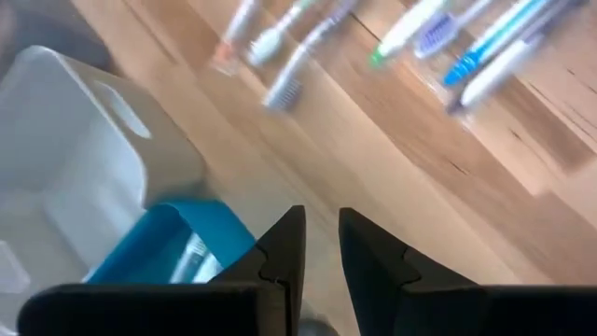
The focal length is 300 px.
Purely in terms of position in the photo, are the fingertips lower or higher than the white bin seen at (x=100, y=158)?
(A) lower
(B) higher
A
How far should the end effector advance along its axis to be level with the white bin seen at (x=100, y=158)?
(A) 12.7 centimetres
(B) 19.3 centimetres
B
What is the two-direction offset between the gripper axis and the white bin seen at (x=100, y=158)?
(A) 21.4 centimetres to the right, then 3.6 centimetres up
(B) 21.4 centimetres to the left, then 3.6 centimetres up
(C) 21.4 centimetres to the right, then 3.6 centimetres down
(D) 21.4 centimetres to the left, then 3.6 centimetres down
D
